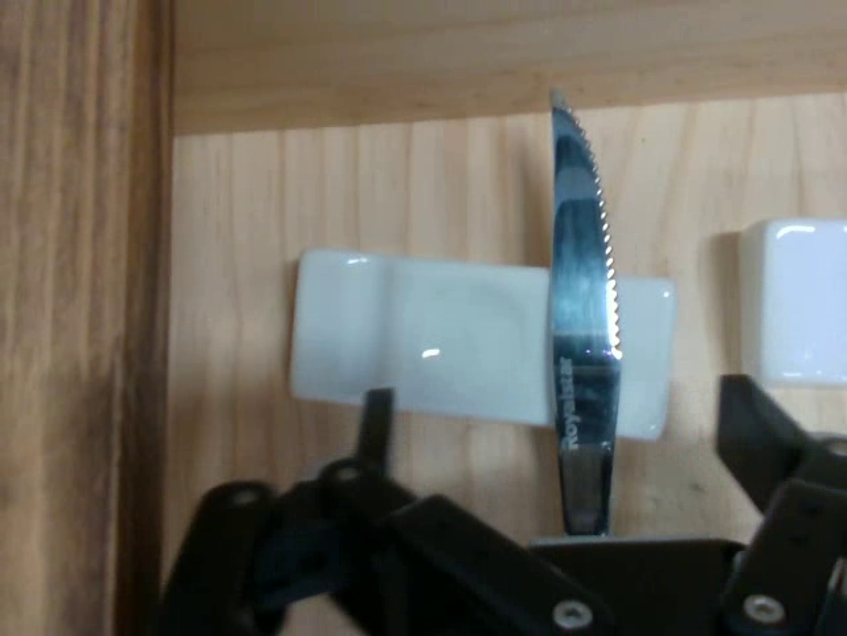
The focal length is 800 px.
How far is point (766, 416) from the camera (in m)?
0.158
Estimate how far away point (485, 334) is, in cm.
21.6
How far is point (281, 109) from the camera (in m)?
0.234
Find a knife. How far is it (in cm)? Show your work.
Location: (584, 297)
Endpoints: (550, 314), (616, 311)
Size in the image = sqrt((616 - 550)^2 + (314 - 311)^2) = 66 px
True size ≈ 1.7 cm
Distance = focal length * true size / size in the image = 800 * 1.7 / 66 = 20.6 cm
